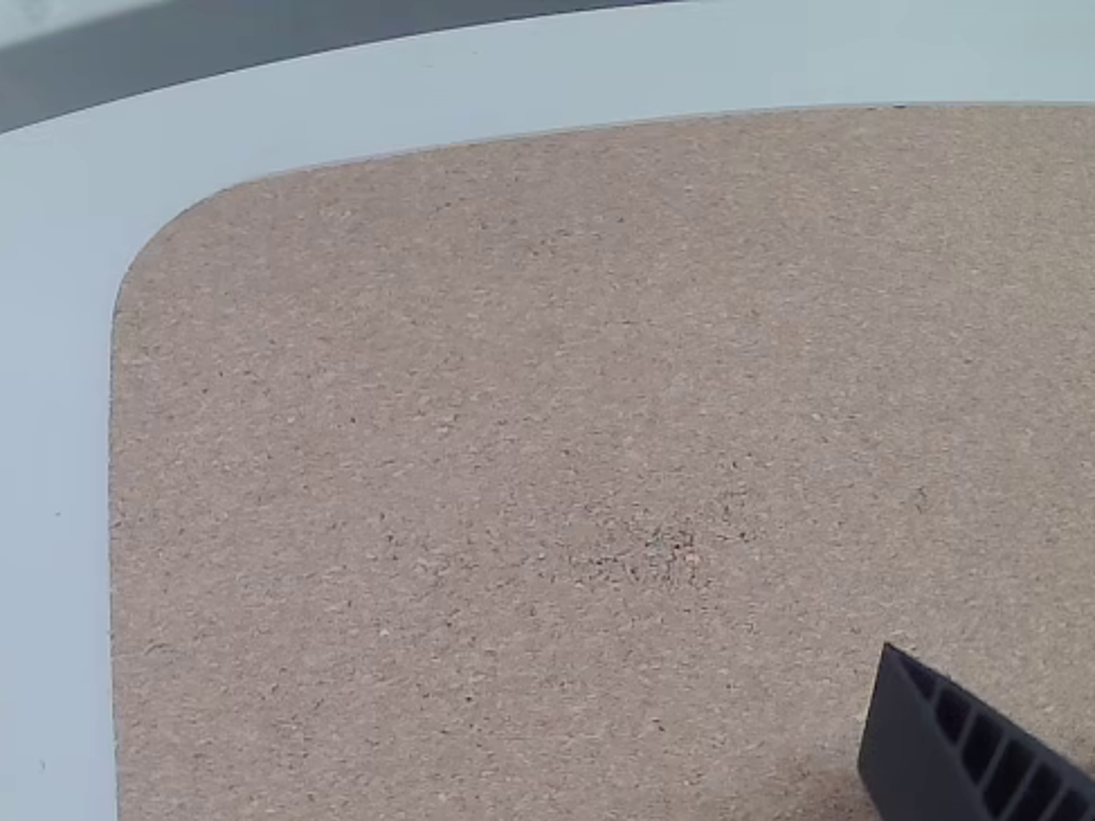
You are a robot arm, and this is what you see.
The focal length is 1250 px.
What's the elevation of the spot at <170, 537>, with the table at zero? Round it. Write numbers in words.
zero centimetres
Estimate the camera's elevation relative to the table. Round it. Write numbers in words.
twenty-six centimetres
